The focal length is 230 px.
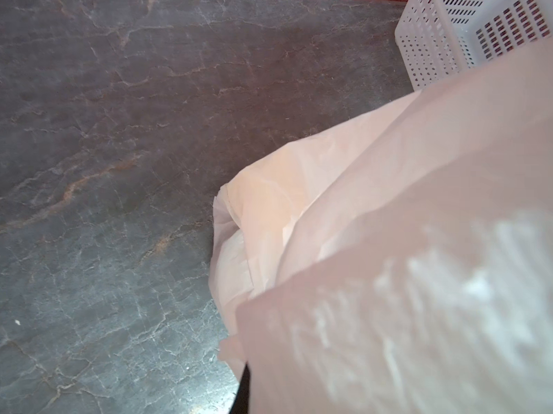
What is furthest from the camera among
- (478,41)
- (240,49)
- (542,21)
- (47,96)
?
(478,41)

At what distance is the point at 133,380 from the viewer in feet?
0.774

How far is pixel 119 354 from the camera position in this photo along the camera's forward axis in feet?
0.777

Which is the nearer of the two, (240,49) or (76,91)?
(76,91)

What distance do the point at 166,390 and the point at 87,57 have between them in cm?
38.3

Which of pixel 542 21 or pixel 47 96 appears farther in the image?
pixel 542 21

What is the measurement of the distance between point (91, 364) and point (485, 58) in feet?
2.532

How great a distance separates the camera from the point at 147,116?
0.956ft

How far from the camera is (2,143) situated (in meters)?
0.243

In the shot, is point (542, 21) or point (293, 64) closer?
point (293, 64)

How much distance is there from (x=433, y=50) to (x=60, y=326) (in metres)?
0.580

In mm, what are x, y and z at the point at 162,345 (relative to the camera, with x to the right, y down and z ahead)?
(-124, 141, 249)

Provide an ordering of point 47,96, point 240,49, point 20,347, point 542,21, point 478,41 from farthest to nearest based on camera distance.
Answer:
point 478,41 → point 542,21 → point 240,49 → point 47,96 → point 20,347

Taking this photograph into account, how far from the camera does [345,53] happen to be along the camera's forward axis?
404 mm

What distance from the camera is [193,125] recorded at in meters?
0.306

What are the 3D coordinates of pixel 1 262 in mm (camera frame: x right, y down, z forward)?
(-276, 52, 223)

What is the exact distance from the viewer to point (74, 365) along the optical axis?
0.225 meters

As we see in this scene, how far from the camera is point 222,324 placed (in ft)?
0.881

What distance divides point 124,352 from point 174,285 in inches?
2.98

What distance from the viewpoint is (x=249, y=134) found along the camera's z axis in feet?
1.068

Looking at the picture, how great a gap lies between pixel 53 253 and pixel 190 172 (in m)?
0.163

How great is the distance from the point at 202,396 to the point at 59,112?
344 mm

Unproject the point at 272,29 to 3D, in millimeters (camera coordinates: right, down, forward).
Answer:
(-6, -269, 373)
